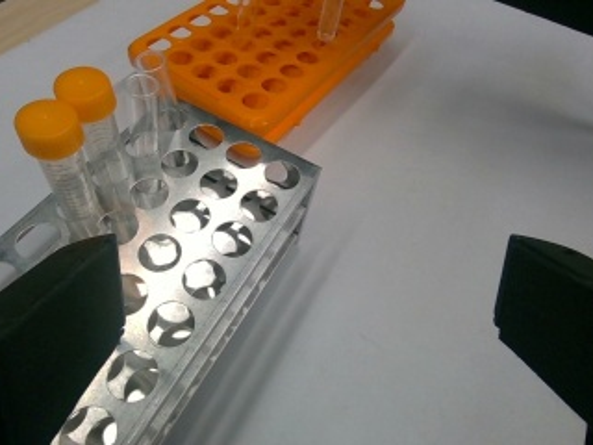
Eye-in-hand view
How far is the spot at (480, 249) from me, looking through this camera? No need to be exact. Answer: Around 30 cm.
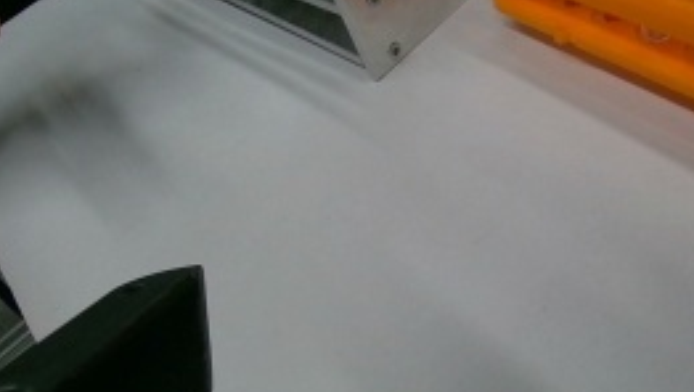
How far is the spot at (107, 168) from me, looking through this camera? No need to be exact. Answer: Around 35 cm.
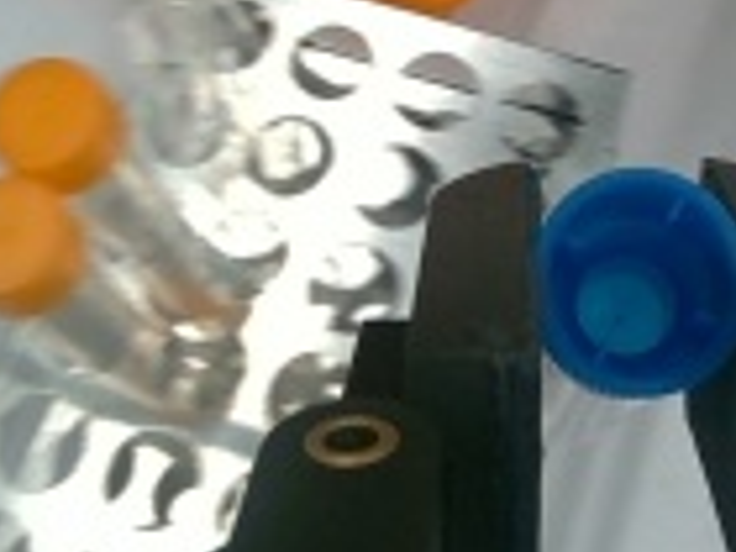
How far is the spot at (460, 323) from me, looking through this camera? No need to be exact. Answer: Around 8 cm.
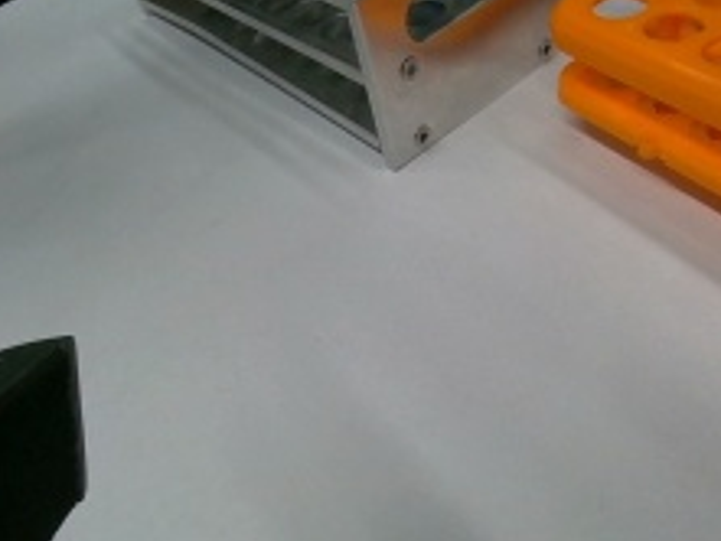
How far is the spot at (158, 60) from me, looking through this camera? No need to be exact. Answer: Around 40 cm.
